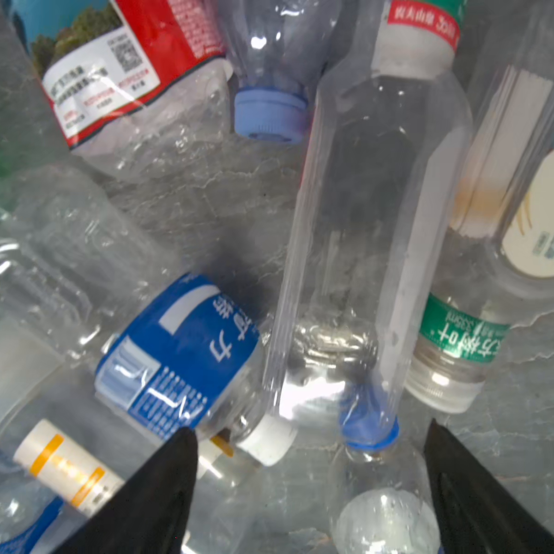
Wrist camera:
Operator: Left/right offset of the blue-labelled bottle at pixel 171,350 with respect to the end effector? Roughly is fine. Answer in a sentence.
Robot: To be in line with the blue-labelled bottle at pixel 171,350, the fingertips should slide 2 inches to the left.
